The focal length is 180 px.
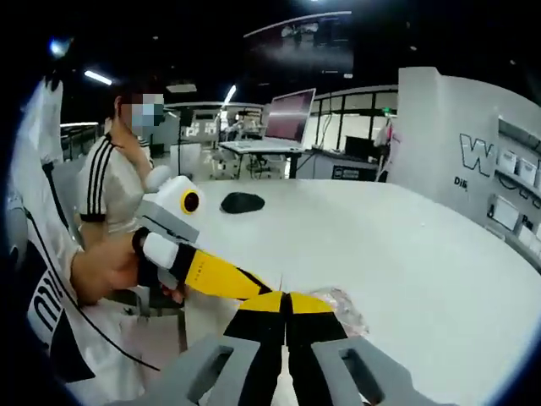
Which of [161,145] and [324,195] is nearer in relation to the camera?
[324,195]

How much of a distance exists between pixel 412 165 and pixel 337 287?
2808mm

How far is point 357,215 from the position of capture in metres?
0.455

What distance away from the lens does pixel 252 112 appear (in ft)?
15.495

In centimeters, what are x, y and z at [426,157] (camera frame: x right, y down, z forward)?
(210.7, -78.0, 190.3)

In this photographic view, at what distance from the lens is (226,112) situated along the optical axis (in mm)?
4563

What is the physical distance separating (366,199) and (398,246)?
319 millimetres

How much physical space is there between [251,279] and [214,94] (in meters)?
5.532

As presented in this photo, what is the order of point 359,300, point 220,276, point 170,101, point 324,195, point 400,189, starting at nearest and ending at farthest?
point 220,276, point 359,300, point 324,195, point 400,189, point 170,101

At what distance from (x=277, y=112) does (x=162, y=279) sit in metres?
0.835

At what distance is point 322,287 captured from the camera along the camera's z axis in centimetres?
21.3

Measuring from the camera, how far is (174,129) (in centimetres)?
407.6

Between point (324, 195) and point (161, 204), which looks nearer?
point (161, 204)

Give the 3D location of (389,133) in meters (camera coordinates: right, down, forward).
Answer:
(1.615, -1.176, 2.172)

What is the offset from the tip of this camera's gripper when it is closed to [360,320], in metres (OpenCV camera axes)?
(0.078, 0.069, 0.035)

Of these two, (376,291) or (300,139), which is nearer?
(376,291)

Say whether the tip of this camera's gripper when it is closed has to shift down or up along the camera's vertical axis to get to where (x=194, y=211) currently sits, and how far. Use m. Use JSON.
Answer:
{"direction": "up", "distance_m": 0.055}

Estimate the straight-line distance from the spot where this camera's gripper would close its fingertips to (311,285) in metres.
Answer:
0.100

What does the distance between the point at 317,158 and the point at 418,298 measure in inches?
95.01

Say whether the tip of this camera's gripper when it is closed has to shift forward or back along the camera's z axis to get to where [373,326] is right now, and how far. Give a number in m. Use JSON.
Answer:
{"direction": "forward", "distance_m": 0.025}

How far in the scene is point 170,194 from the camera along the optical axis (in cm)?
14.8

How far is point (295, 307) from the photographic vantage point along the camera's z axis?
0.087 m

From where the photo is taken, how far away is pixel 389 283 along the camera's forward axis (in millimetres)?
217

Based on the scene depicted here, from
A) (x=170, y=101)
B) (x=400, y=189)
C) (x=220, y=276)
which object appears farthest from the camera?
(x=170, y=101)

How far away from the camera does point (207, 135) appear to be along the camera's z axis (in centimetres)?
459.3

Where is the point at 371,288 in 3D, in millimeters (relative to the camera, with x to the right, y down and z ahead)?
(124, 107, 211)

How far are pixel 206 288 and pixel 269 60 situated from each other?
0.873 m
